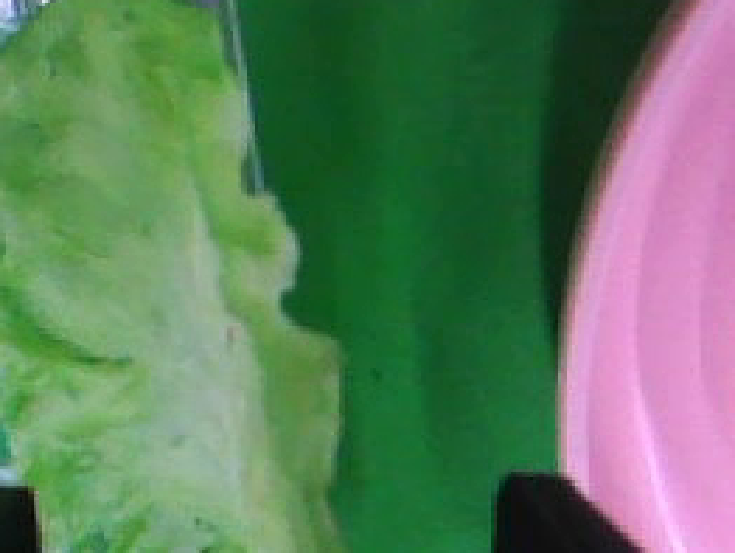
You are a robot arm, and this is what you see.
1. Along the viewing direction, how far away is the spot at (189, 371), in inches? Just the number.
7.5
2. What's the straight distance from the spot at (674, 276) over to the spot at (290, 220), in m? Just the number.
0.054
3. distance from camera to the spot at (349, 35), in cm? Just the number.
18.8
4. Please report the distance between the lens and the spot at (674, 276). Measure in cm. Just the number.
19.6
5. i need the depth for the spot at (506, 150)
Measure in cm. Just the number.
19.6
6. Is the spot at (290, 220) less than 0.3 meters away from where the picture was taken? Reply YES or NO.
YES
